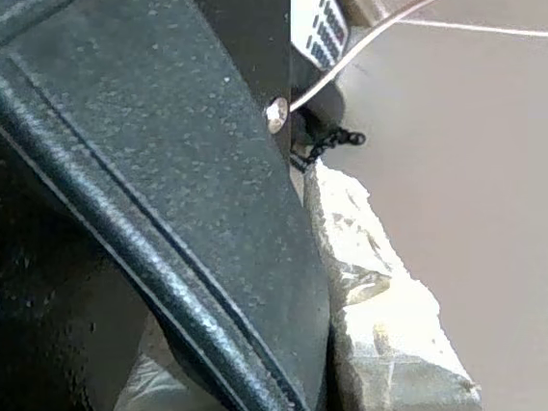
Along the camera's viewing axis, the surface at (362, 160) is 77.5 cm out.
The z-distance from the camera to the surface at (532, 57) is 71.3 cm.
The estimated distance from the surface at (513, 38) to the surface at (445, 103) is 10.0 cm.
